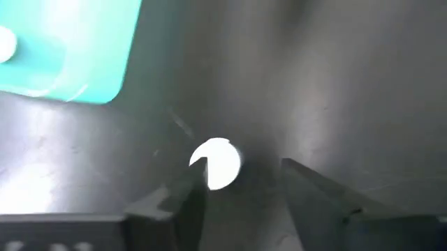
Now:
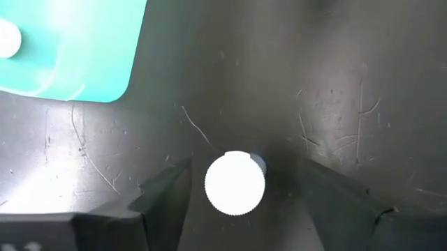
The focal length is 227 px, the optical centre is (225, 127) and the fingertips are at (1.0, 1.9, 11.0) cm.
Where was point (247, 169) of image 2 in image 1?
[226, 154]
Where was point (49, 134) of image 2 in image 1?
[42, 133]
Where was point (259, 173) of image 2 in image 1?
[236, 158]
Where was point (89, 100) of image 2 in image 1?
[85, 100]
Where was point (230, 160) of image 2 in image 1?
[212, 145]
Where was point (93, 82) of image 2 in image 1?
[91, 84]
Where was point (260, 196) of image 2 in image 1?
[233, 178]
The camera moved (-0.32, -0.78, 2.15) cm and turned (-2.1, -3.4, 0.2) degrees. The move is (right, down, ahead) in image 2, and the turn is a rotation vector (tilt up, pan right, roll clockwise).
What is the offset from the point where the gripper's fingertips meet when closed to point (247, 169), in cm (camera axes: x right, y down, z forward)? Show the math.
In image 1: (226, 154)
Lens distortion: small
With the camera's turn undone = (226, 154) rotated by (2.1, 3.4, -0.2) degrees = (240, 146)
Parallax in y = 146 - 169 = -23 px
Pixels from centre = 146 - 127 = 19 px
Depth = (focal length * move down - pixels from centre * move ahead) / parallax = (227 * (-0.78) - 19 * 2.15) / (-23) = (-177.06 - 40.85) / (-23) = -217.91 / (-23) = 9.5 cm
Right of the camera = (x - centre x) * depth / focal length = (247 - 225) * 9.5 / 227 = 0.9 cm
Down from the camera = (y - centre y) * depth / focal length = (169 - 127) * 9.5 / 227 = 1.8 cm
From the fingertips = (right, down, depth) - fingertips = (0.9, 1.8, 9.5) - (1.0, 1.9, 11.0) = (-0.1, -0.1, -1.5) cm
Would the fingertips close on that exact spot? yes
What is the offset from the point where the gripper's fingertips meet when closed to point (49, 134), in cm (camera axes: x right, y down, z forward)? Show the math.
In image 1: (42, 133)
Lens distortion: small
With the camera's turn undone = (42, 133) rotated by (2.1, 3.4, -0.2) degrees = (63, 125)
Parallax in x = 63 - 49 = 14 px
Pixels from centre = 63 - 225 = -162 px
Depth = (focal length * move right - pixels from centre * move ahead) / parallax = (227 * (-0.32) - (-162) * 2.15) / 14 = (-72.64 - (-348.3)) / 14 = 275.66 / 14 = 19.7 cm
Right of the camera: about -15.5 cm
Down from the camera: about 0.6 cm
From the fingertips = (right, down, depth) - fingertips = (-15.5, 0.6, 19.7) - (1.0, 1.9, 11.0) = (-16.5, -1.3, 8.7) cm
Would the fingertips close on that exact spot? no
